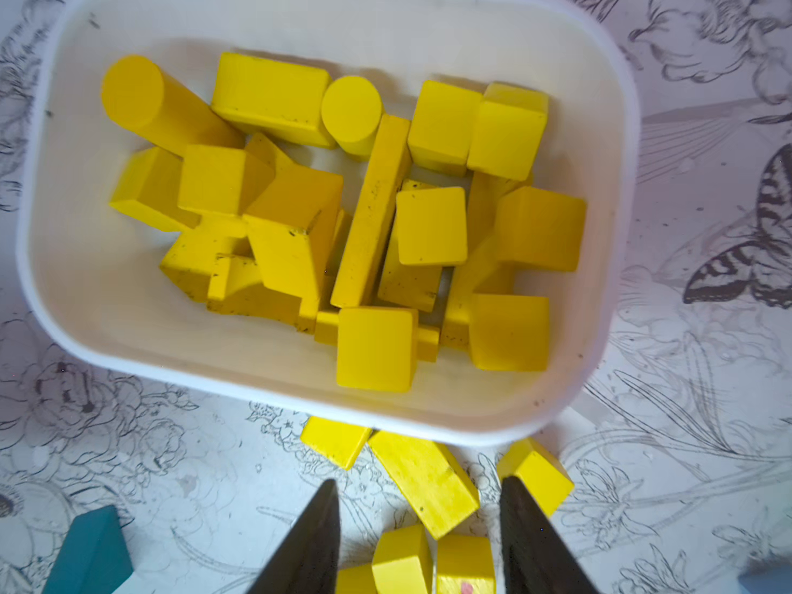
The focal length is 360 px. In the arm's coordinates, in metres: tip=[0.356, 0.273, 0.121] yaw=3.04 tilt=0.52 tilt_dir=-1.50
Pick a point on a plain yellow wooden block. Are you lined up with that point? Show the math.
Plain yellow wooden block: at (436, 487)
Where the gripper would land: (431, 442)
Error right in the picture ≈ -0.001 m
Error up in the picture ≈ -0.039 m
Picture right, in the arm's axes = (cos(yaw), sin(yaw)) = (cos(3.04), sin(3.04)) = (-0.995, 0.101)
Picture up, in the arm's axes = (-sin(yaw), cos(yaw)) = (-0.101, -0.995)
Move = error right · picture right + error up · picture up = -0.001 · (-0.995, 0.101) + (-0.039) · (-0.101, -0.995) = (0.005, 0.039) m
Goal = tip + move = (0.356, 0.273) + (0.005, 0.039) = (0.361, 0.312) m
Length of the move = √(0.005² + 0.039²) = 0.039 m
Lined up (within 0.02 m)? 0.039 ≥ 0.02, so no
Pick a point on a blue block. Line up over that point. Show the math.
Blue block: at (92, 567)
Where the gripper would land: (431, 442)
Error right in the picture ≈ -0.192 m
Error up in the picture ≈ -0.090 m
Picture right, in the arm's axes = (cos(yaw), sin(yaw)) = (cos(3.04), sin(3.04)) = (-0.995, 0.101)
Picture up, in the arm's axes = (-sin(yaw), cos(yaw)) = (-0.101, -0.995)
Move = error right · picture right + error up · picture up = -0.192 · (-0.995, 0.101) + (-0.090) · (-0.101, -0.995) = (0.200, 0.070) m
Goal = tip + move = (0.356, 0.273) + (0.200, 0.070) = (0.556, 0.343) m
Length of the move = √(0.200² + 0.070²) = 0.212 m
Already lined up (within 0.02 m)? 0.212 ≥ 0.02, so no
